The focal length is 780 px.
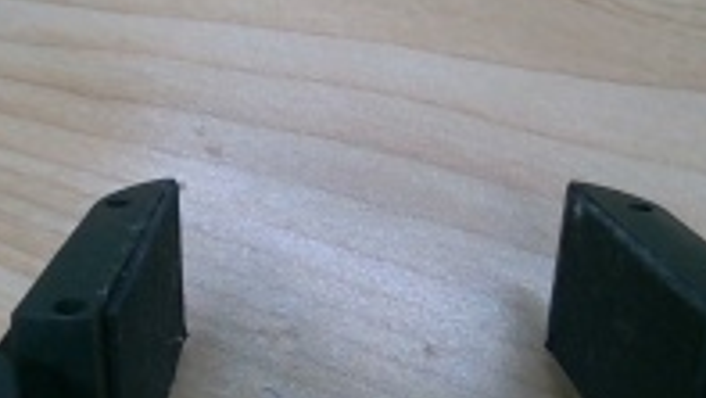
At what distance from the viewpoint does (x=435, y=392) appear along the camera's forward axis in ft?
0.349

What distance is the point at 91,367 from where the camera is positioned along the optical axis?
6.6 centimetres

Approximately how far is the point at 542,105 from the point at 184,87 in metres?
0.060

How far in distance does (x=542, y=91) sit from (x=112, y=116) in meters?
0.072

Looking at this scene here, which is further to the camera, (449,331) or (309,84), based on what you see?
(309,84)

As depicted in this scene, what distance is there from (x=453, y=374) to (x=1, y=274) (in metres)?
0.067

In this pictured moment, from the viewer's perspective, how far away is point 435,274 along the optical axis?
115 mm

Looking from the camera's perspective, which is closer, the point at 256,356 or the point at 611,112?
the point at 256,356

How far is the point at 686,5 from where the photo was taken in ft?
0.471

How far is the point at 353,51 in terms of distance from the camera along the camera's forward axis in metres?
0.136

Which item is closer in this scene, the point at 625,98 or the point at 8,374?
the point at 8,374

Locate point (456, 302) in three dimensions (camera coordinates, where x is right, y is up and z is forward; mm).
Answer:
(15, -15, 113)

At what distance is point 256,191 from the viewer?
12.1 cm

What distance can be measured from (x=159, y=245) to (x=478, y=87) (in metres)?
0.068

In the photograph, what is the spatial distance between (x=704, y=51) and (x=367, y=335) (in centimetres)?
7.9

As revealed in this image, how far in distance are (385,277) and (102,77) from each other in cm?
6.0

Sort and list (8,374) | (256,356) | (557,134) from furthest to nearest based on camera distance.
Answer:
1. (557,134)
2. (256,356)
3. (8,374)

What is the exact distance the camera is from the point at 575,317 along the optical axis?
3.67 inches

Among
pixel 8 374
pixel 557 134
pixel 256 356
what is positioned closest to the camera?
pixel 8 374

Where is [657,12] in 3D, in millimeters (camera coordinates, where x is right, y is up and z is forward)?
(54, 33, 142)

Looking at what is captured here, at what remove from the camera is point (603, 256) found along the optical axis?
0.279 ft

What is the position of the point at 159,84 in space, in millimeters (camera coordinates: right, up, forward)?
(-33, 19, 131)

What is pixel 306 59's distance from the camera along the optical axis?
5.29 inches
